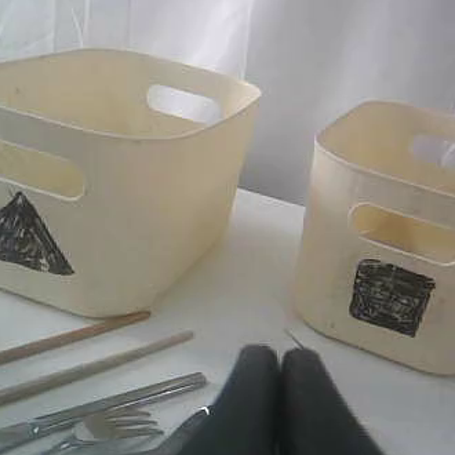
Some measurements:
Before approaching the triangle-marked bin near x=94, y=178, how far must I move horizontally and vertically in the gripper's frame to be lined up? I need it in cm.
12.1 centimetres left and 6.4 centimetres down

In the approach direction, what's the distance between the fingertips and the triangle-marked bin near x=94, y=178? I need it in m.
about 0.332 metres

